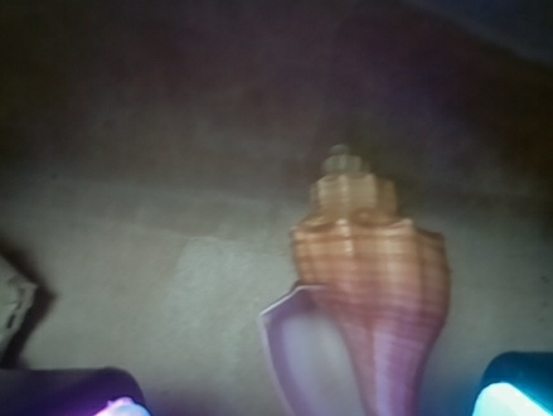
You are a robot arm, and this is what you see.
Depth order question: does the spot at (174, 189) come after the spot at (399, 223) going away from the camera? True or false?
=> True.
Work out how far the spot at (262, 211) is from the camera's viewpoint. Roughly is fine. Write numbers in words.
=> Ten centimetres.
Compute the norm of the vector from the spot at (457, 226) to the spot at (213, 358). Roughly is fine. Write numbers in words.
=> Six centimetres.
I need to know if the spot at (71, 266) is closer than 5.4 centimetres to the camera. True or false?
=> False.
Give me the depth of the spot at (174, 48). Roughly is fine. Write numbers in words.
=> Eight centimetres.
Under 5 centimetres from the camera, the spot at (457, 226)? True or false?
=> False.
